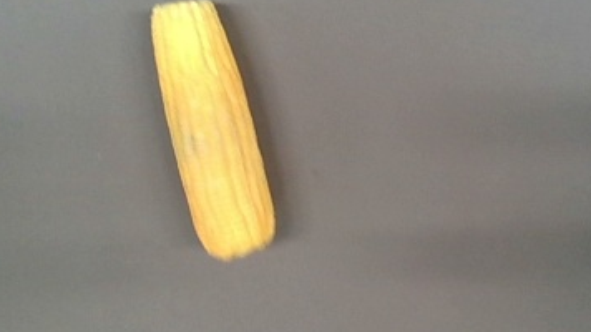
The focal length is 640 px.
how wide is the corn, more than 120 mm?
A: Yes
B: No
B: No

